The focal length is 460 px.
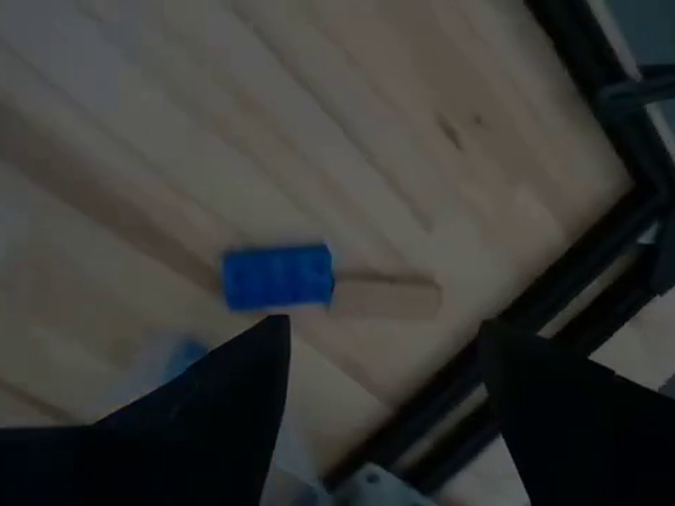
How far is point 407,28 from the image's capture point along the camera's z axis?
0.859ft

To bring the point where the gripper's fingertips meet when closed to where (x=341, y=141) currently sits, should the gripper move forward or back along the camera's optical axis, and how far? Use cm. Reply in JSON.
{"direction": "forward", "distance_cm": 16.7}

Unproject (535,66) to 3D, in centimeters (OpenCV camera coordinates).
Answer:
(12.5, -11.7, 28.4)

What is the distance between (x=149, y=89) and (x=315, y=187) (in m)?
0.106

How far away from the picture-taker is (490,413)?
353 millimetres

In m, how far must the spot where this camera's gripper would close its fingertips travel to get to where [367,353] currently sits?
0.228

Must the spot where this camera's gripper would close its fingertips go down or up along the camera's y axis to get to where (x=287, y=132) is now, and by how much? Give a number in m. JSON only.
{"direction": "up", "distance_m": 0.089}

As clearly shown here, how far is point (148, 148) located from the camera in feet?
0.838

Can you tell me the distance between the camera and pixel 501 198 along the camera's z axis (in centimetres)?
31.0

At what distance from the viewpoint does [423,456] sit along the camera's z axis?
0.359 metres

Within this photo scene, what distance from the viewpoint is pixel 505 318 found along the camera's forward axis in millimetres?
340

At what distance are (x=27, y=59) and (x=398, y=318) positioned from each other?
0.862 ft

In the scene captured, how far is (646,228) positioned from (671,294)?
0.276 ft

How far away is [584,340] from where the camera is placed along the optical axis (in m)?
0.345

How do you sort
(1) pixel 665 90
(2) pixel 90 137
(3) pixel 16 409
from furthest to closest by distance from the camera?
(3) pixel 16 409 → (1) pixel 665 90 → (2) pixel 90 137

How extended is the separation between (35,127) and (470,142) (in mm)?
249

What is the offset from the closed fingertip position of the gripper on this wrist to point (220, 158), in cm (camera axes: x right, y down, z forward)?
(-8.0, -7.4, 15.6)

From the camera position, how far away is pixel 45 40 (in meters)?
0.229

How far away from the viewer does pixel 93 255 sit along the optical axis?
0.269m

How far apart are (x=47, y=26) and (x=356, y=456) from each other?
337 mm

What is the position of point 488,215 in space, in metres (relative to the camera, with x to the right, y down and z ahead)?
(0.104, -0.026, 0.313)

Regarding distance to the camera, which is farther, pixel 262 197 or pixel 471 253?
pixel 471 253

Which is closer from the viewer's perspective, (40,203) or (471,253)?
(40,203)

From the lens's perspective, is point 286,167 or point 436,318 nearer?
point 286,167

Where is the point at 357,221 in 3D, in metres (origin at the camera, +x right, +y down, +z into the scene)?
(0.013, -0.020, 0.295)

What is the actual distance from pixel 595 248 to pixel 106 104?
32.8cm

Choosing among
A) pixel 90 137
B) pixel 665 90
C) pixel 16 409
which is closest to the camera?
pixel 90 137
